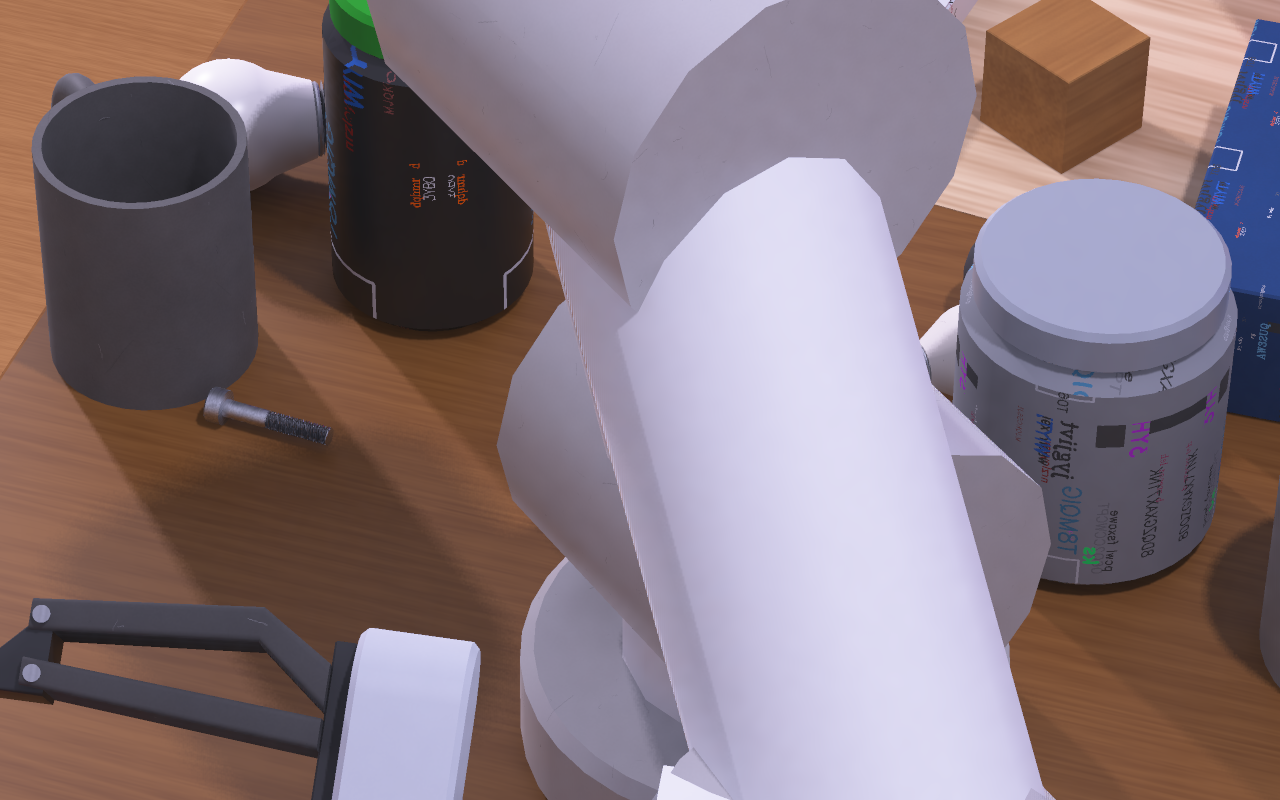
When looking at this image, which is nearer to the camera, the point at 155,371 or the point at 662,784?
the point at 662,784

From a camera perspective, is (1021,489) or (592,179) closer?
(592,179)

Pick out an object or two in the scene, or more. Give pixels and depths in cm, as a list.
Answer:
- bolt (261,417): 149.8 cm
- block (1064,80): 158.1 cm

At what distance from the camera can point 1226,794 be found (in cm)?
139.0

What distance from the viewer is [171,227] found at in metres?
1.466

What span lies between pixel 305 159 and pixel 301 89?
0.023 m

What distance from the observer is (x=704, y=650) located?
3.848 ft

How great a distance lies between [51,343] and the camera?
59.99 inches

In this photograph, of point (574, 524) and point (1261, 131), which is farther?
point (1261, 131)

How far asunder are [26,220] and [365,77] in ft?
4.353

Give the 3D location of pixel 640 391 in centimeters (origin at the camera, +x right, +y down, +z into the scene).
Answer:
(0.0, -0.2, 117.9)

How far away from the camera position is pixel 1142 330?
139.0cm

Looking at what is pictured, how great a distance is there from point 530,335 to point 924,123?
1.189 feet

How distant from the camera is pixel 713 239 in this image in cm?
117.0

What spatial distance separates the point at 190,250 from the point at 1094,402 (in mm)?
285

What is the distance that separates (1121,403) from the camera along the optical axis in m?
1.400

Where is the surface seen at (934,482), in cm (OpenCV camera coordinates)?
(7.3, 2.0, 118.0)

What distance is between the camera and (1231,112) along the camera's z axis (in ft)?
5.083
